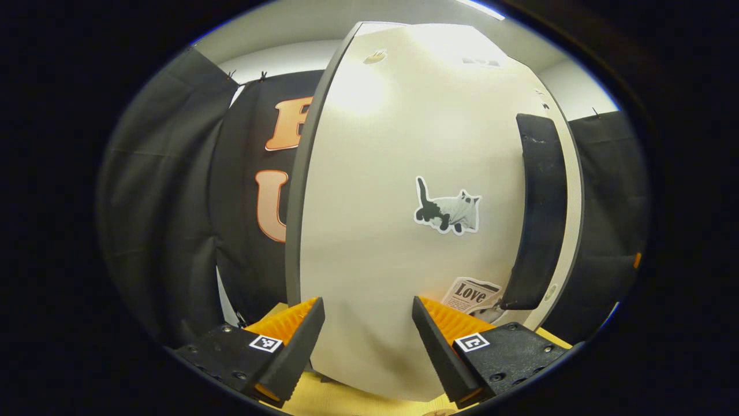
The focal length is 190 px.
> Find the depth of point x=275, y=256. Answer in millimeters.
approximately 680mm
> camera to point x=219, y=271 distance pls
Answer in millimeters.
approximately 613mm
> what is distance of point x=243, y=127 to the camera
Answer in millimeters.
approximately 658mm
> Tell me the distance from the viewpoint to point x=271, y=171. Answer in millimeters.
approximately 664mm
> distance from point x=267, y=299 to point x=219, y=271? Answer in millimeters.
approximately 281mm
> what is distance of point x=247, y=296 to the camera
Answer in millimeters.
approximately 666mm
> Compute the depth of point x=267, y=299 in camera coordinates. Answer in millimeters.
approximately 688mm
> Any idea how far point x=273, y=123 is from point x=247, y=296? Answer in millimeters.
approximately 940mm
